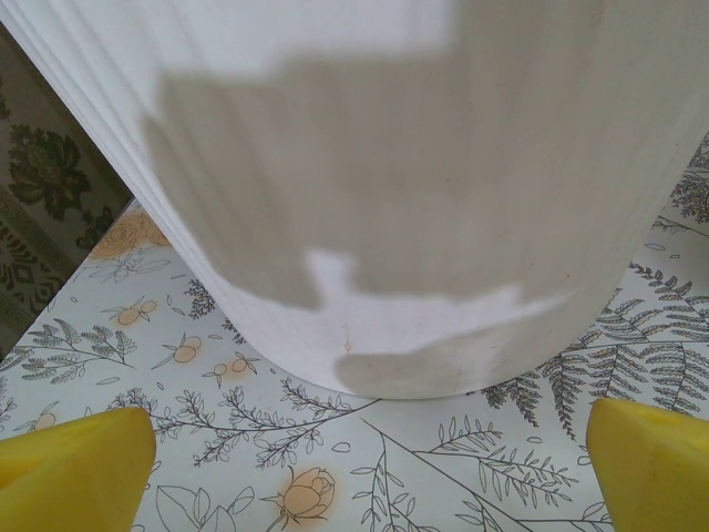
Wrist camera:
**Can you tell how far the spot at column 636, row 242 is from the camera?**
13.9 centimeters

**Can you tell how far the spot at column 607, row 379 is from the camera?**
16.8 centimeters

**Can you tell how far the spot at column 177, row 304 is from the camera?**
23.1 centimeters

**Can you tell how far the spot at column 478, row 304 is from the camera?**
12.3 centimeters

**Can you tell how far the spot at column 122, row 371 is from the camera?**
20.7 centimeters

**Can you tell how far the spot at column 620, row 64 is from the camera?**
7.1 centimeters

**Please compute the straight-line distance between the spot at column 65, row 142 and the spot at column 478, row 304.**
35.7 centimeters

